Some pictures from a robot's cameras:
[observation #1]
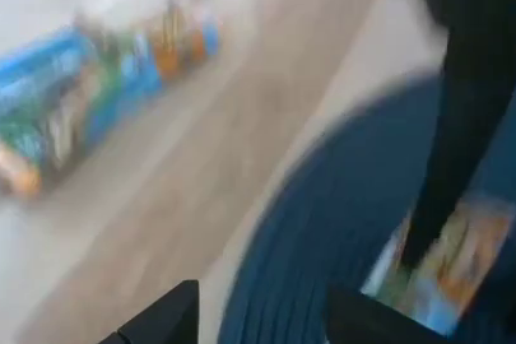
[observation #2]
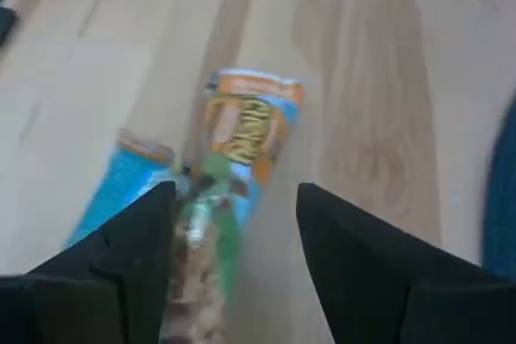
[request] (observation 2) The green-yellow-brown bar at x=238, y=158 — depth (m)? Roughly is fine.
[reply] around 0.14 meters
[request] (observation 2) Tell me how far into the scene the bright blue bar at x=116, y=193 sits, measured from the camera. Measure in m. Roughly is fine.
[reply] around 0.14 meters
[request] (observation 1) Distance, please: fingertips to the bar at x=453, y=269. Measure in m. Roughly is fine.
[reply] around 0.08 meters
